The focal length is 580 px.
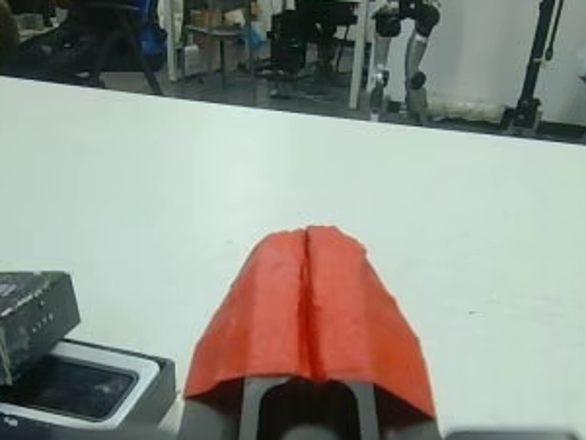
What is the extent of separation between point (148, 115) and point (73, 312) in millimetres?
463

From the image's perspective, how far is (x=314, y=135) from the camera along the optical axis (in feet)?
2.054

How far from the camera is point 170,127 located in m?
0.638

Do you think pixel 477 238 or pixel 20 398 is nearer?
pixel 20 398

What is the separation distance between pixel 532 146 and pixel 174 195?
381 mm

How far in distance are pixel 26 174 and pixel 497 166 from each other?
418 millimetres

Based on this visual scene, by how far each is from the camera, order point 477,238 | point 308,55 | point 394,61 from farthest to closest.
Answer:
point 308,55 → point 394,61 → point 477,238

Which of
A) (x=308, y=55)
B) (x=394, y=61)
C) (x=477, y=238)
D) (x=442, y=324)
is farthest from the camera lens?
(x=308, y=55)

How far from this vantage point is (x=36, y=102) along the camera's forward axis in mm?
702

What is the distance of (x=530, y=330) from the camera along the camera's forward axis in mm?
306

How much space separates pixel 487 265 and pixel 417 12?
2.888 metres

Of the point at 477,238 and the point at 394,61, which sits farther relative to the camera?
the point at 394,61

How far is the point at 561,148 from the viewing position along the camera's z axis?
62.1cm

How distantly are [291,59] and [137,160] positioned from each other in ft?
12.026

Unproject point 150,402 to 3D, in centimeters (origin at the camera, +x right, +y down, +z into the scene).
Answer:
(-5.5, 7.1, 22.0)

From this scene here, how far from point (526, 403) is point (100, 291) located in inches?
9.08

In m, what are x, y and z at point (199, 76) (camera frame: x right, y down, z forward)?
(-0.612, -0.925, 3.977)

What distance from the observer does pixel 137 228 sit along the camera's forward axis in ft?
1.325

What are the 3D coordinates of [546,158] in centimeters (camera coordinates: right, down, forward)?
(25.0, -6.0, 58.3)

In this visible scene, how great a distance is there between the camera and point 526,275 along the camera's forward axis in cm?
36.2

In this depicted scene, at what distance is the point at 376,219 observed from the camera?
0.435 m

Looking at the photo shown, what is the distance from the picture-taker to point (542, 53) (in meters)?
2.902

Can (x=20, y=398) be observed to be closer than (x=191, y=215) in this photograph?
Yes
